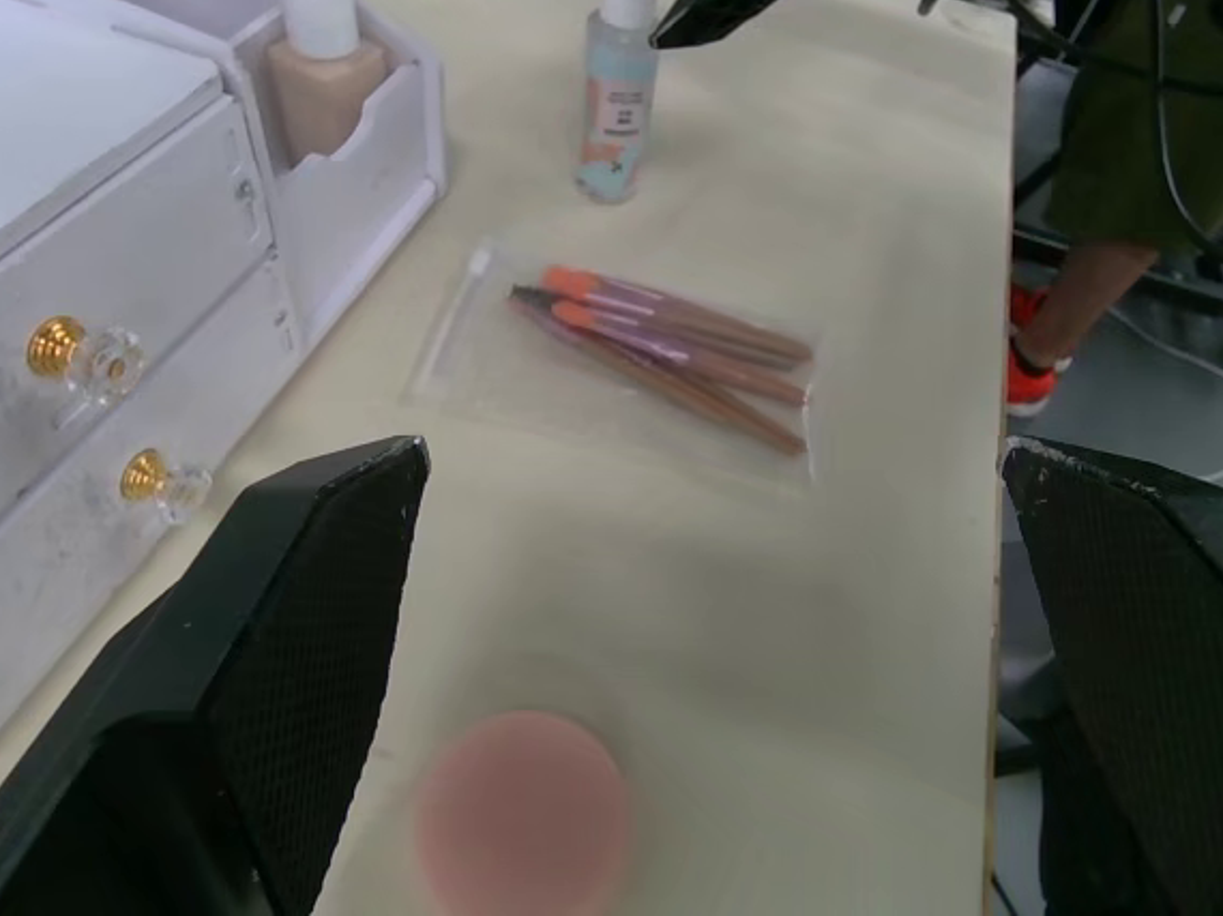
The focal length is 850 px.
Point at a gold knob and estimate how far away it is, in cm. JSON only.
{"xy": [59, 337], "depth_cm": 18.8}
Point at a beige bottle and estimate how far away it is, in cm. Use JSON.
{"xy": [325, 69], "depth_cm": 30.6}
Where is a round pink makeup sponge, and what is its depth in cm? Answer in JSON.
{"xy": [520, 820], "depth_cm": 21.1}
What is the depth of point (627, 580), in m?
0.271
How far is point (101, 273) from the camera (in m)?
0.195
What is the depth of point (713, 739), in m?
0.240
